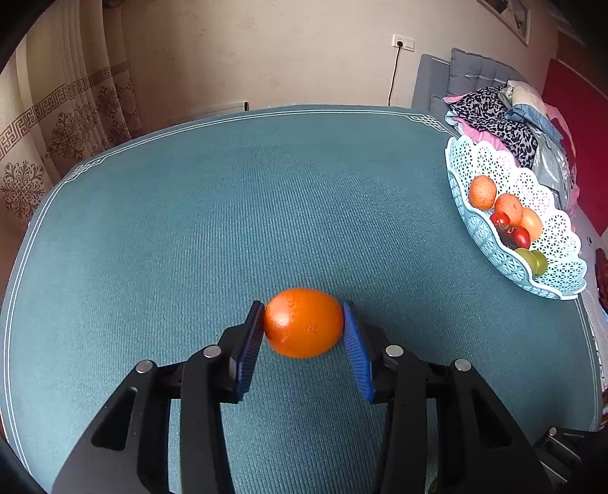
1. I want to know how far point (329,299) is from the camera. I need it in millimeters. Tell me briefly.
The camera is 115 mm from point (329,299).
2. Point (170,169) and point (383,100): which is further from the camera? Tell me briefly.
point (383,100)
3. Of point (284,155) and point (367,128), which is a longer way from the camera? Tell me briefly.
It would be point (367,128).
